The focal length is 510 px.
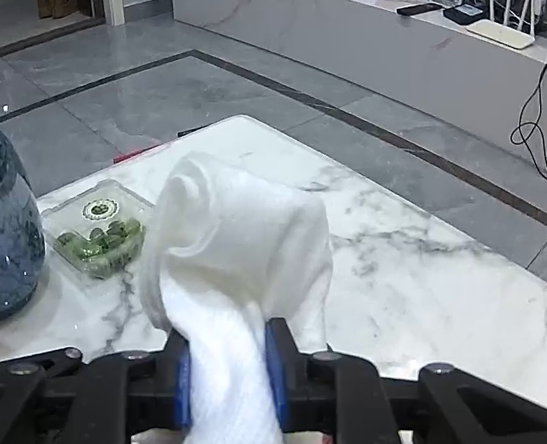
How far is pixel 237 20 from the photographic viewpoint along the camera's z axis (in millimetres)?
1982

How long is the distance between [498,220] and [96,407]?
121.9 cm

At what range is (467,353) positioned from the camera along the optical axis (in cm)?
38.2

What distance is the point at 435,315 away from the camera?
0.41m

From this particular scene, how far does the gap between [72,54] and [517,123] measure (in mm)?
1752

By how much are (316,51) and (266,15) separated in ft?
0.89

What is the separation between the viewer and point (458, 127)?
1.45 metres

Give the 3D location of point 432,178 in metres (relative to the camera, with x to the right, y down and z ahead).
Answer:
(0.408, -0.110, 1.286)

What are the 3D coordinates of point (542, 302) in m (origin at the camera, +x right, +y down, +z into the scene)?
(0.245, 0.074, 0.422)

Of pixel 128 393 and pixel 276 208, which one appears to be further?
pixel 276 208

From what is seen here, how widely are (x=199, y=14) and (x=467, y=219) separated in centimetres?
155.1

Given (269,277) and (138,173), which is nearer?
(269,277)

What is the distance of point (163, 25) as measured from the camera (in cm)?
225.7

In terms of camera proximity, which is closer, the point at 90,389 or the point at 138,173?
the point at 90,389

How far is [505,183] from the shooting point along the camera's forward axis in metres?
1.26

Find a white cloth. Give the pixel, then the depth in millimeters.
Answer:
[234,269], 133 millimeters

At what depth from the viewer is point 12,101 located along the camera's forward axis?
169.6 cm

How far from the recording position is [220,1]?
200.9 centimetres
